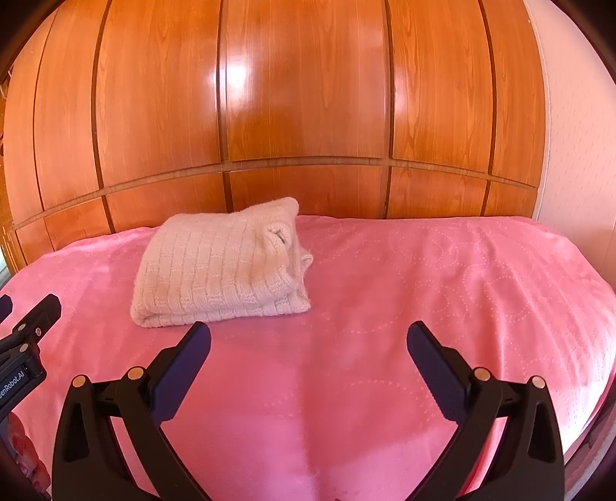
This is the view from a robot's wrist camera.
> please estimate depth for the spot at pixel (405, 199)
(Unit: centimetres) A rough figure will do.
~60 cm
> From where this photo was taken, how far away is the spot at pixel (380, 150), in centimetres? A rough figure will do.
~52 cm
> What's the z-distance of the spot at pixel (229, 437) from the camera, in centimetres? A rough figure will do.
~15 cm
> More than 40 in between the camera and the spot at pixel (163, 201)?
No
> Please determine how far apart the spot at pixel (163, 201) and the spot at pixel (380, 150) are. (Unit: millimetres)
~563 mm
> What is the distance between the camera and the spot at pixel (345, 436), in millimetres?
~154 mm
